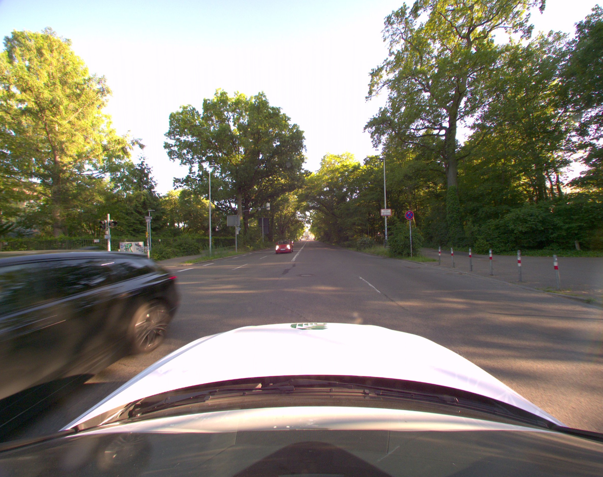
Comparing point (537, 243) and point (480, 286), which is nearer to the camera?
point (480, 286)

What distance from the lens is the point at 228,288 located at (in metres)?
7.13

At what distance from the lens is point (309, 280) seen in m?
7.99

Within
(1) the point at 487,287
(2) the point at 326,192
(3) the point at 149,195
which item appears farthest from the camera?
(2) the point at 326,192

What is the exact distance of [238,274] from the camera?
1006 centimetres

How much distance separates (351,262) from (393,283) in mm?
6520

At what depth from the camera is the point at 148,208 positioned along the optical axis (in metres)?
26.2

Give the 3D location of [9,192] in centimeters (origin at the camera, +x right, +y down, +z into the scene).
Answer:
(-1844, -276, 1403)

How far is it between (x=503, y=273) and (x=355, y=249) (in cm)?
1860

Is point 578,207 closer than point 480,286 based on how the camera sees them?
No

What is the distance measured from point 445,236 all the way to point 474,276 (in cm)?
1458

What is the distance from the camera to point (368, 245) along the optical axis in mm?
24646

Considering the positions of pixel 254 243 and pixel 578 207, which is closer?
pixel 578 207

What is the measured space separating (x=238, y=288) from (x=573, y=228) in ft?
62.1

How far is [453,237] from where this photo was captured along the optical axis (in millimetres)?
20430

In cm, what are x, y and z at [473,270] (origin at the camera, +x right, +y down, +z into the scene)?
(705, 138, 947)

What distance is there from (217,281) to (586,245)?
20.5 m

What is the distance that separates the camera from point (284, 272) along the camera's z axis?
392 inches

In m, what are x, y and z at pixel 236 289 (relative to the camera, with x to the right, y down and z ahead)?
(-2.11, 1.58, 6.90)

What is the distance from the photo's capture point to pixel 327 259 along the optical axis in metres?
15.7

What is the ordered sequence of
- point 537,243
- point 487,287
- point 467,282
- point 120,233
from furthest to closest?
point 120,233 > point 537,243 > point 467,282 > point 487,287

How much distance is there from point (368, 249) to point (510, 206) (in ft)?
39.0

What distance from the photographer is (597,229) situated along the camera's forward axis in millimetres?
12973
